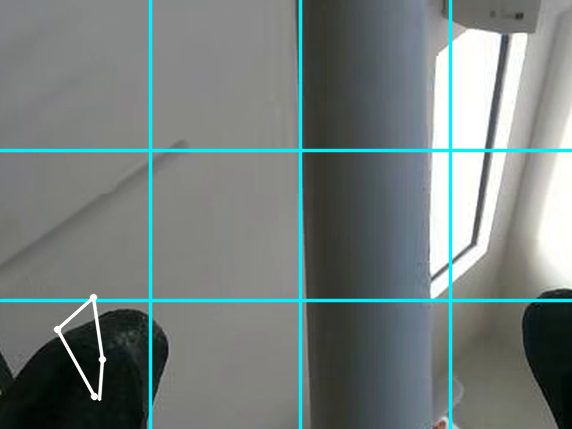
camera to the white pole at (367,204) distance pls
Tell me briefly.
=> I'd estimate 79 millimeters.
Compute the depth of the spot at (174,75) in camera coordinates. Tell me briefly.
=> It's about 846 millimeters away.
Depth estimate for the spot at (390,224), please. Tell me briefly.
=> About 79 millimeters.
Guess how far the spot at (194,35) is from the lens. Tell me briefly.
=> Depth: 835 millimeters.
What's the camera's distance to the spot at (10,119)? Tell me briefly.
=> Estimated at 774 millimeters.
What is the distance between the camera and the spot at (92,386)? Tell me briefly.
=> It's roughly 73 millimeters from the lens.
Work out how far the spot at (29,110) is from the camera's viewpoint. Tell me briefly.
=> 780 millimeters from the camera.
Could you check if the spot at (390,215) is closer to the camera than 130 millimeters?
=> Yes.
